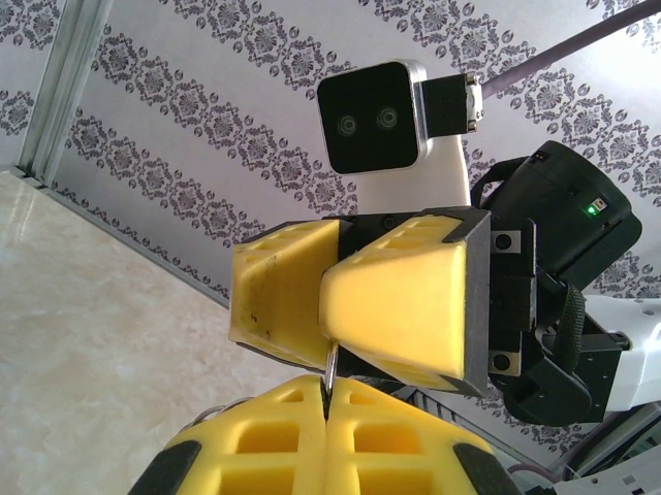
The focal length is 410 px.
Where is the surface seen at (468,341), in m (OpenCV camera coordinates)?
(0.036, 0.023, 0.101)

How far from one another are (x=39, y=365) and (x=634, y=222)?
0.469 m

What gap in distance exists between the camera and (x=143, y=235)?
2.219 feet

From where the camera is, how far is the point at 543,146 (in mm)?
215

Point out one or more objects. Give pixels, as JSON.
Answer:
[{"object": "keyring", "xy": [328, 365]}]

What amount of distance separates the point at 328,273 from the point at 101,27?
66.1cm

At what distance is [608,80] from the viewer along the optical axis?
50.5 cm

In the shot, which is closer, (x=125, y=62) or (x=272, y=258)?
(x=272, y=258)

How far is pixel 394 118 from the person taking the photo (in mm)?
164

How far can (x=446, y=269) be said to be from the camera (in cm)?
9.6

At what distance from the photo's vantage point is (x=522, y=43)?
506 mm

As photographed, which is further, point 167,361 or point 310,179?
point 310,179

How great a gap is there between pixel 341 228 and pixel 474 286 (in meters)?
0.064

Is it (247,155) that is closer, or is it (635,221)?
(635,221)

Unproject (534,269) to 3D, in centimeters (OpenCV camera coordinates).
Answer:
(7.9, 0.7, 15.1)

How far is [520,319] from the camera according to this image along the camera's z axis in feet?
0.480

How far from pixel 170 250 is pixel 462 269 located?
648 millimetres

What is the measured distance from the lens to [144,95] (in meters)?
0.601
